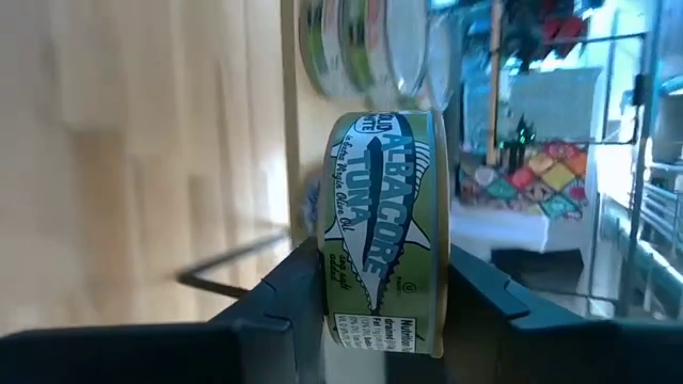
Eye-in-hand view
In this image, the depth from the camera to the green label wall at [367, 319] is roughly 8.7 centimeters.
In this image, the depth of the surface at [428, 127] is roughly 9.1 centimeters.
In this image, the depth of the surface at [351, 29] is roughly 22.0 centimeters.
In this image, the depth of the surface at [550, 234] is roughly 410.3 centimeters.
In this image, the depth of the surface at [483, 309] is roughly 6.7 centimeters.
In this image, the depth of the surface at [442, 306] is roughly 8.5 centimeters.
